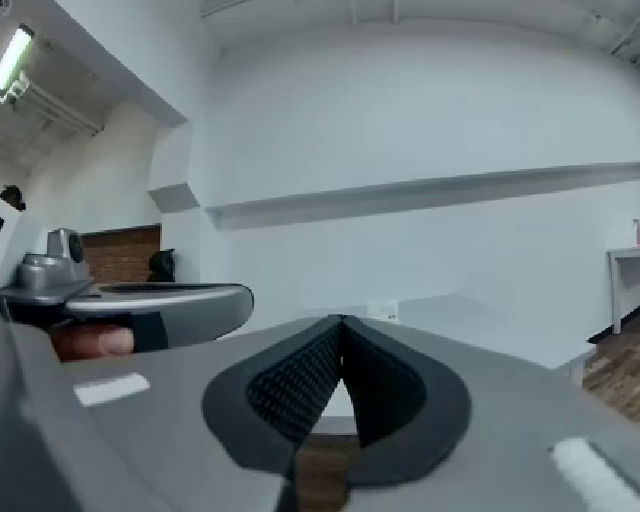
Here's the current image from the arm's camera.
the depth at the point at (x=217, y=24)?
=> 126.3 centimetres
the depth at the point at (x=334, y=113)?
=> 136.8 centimetres
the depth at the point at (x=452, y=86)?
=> 116.5 centimetres
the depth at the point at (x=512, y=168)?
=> 110.2 centimetres
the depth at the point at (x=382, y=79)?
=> 128.1 centimetres
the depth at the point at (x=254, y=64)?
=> 150.8 centimetres
